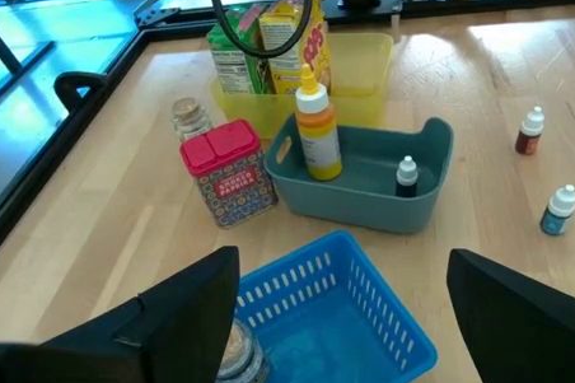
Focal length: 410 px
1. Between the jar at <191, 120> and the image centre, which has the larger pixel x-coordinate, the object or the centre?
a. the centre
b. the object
a
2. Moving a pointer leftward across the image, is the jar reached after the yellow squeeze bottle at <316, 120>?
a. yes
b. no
a
